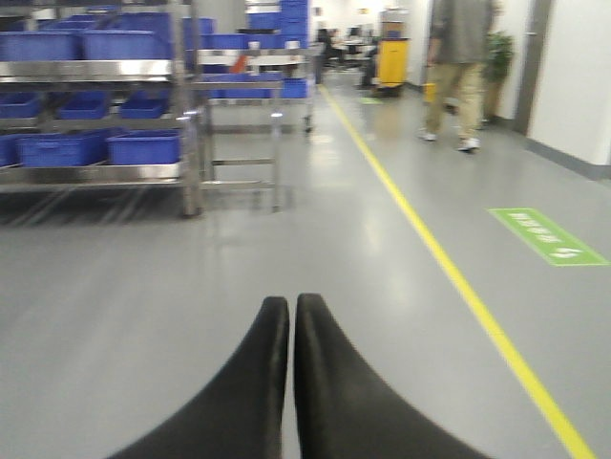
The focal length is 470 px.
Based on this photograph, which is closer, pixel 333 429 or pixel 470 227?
pixel 333 429

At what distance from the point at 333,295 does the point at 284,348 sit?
5.859 feet

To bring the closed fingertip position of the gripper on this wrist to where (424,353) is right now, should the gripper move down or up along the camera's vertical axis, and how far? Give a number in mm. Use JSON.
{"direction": "down", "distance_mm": 431}

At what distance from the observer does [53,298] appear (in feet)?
6.417

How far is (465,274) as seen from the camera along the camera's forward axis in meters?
2.084

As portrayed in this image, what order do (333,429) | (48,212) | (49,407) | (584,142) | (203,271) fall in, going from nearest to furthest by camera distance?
(333,429) < (49,407) < (203,271) < (48,212) < (584,142)

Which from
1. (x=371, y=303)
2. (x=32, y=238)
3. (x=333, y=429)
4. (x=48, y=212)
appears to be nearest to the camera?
(x=333, y=429)

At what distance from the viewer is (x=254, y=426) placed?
6.6 centimetres

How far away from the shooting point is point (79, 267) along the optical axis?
87.40 inches

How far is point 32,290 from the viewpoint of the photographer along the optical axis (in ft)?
6.661

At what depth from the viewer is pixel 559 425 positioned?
128.8 centimetres

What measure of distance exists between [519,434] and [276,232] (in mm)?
1535

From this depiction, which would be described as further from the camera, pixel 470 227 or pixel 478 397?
pixel 470 227

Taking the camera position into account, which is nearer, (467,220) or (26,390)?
(26,390)

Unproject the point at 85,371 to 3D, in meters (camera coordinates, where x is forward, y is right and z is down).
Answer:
(1.526, -0.681, 0.520)

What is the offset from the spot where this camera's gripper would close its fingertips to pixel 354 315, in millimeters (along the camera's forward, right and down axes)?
(1583, 207, 351)

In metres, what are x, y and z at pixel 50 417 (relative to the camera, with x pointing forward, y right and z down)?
(1.341, -0.699, 0.587)

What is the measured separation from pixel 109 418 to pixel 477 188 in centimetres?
271.6

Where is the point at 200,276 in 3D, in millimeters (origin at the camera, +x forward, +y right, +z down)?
(1957, -399, 280)

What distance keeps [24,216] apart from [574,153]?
150.55 inches

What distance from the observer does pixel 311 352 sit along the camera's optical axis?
0.088 m

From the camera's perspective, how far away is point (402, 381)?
1.409 m

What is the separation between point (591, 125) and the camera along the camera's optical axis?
11.137 ft

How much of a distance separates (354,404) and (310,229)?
2522 mm

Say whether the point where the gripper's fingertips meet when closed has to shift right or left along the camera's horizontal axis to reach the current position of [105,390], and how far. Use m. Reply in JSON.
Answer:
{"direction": "left", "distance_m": 0.545}

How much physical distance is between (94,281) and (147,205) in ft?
3.233

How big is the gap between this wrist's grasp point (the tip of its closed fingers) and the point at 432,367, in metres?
1.475
